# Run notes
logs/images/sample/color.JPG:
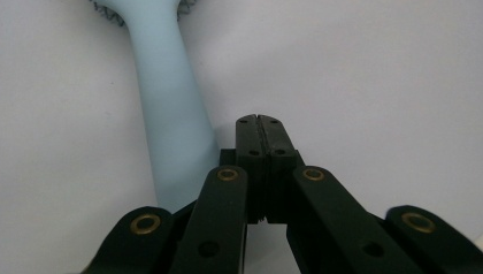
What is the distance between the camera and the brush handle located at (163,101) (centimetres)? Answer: 9.1
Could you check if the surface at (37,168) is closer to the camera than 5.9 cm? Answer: no
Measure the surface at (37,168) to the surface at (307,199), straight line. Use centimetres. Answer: 11.8
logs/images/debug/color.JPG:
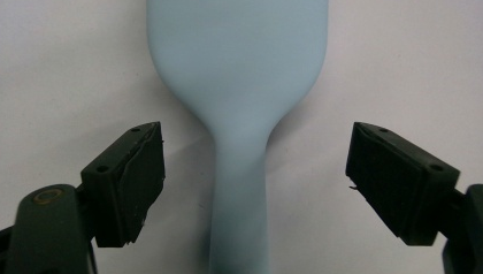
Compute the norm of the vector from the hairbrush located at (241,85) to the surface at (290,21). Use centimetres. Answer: 3.2
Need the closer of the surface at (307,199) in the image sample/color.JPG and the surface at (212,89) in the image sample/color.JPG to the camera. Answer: surface at (307,199) in the image sample/color.JPG
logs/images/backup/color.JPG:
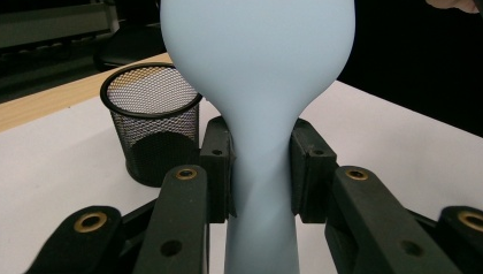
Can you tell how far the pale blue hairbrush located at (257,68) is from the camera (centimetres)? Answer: 8.9
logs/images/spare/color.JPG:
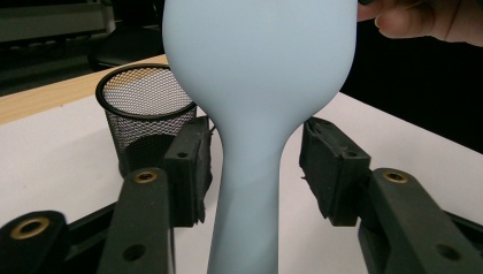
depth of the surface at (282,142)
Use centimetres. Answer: 9.8
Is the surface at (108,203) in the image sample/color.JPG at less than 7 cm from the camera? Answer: no
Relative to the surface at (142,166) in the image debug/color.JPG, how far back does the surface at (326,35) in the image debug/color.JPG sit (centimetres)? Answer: 2.4
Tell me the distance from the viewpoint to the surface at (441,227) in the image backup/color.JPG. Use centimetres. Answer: 6.3
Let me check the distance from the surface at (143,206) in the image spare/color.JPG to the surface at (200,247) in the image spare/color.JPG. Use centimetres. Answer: 17.8
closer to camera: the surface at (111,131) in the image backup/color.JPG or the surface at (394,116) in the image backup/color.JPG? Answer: surface at (111,131) in the image backup/color.JPG
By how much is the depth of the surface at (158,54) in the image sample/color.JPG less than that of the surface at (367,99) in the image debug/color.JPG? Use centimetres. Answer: 4.6
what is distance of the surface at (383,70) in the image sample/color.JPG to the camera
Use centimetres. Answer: 13.9
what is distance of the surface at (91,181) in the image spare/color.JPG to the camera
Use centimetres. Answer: 25.2
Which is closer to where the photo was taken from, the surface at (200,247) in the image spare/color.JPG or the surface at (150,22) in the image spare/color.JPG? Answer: surface at (200,247) in the image spare/color.JPG
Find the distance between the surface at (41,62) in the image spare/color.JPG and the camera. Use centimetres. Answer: 155.5
